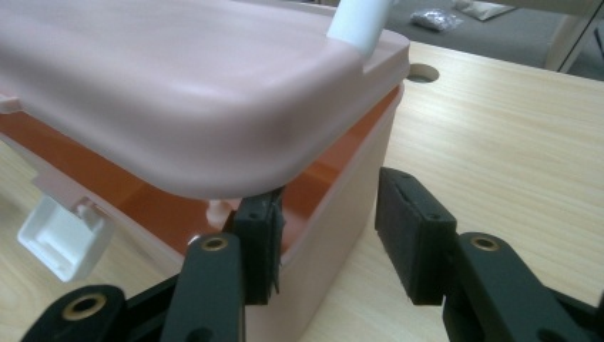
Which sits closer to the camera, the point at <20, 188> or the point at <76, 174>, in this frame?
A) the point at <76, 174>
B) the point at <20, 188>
A) the point at <76, 174>

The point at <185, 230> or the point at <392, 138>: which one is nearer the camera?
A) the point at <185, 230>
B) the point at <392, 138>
A) the point at <185, 230>

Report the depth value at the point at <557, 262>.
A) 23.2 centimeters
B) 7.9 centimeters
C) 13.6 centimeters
A) 23.2 centimeters

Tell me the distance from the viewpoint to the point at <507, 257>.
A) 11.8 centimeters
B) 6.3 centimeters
B) 6.3 centimeters

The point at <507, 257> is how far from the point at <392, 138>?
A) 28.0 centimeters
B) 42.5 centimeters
A) 28.0 centimeters

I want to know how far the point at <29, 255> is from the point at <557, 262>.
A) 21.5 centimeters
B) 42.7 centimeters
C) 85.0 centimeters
B) 42.7 centimeters

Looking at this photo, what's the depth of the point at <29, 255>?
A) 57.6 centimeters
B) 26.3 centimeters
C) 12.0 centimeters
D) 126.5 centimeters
B) 26.3 centimeters

